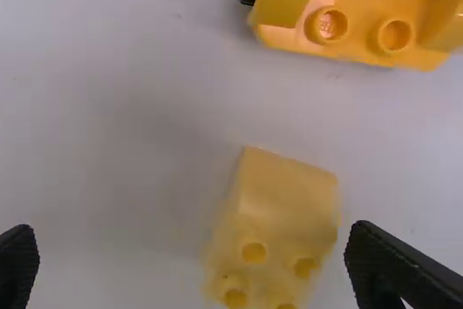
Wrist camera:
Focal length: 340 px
Left/right offset of the loose yellow block at (277,211) with respect to the end effector? Answer: 24 millimeters to the right.
If we only count the gripper's forward direction, how far is the loose yellow block at (277,211) from the fingertips? Answer: 5 millimeters.
